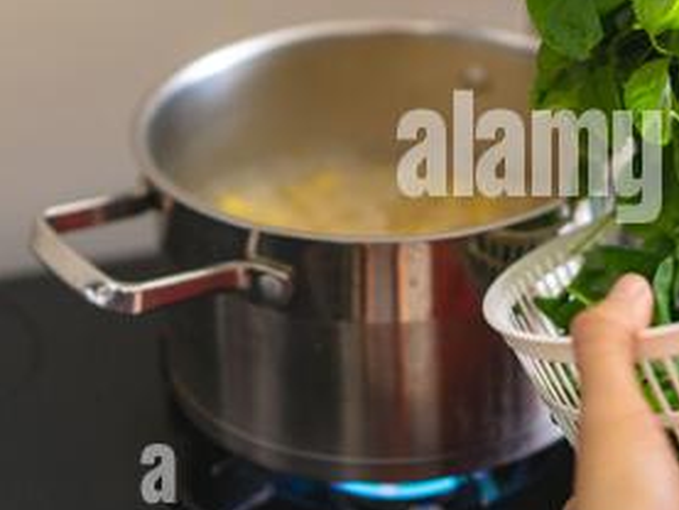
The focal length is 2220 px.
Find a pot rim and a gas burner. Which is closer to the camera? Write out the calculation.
Pot rim: pixel (261, 52), depth ≈ 128.9 cm
Gas burner: pixel (364, 503), depth ≈ 114.8 cm
Depths: 114.8 < 128.9
Answer: gas burner
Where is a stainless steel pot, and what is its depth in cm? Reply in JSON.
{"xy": [307, 295], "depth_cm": 108.3}
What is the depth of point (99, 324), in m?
1.290
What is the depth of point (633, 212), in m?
0.967
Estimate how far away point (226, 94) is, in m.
1.282
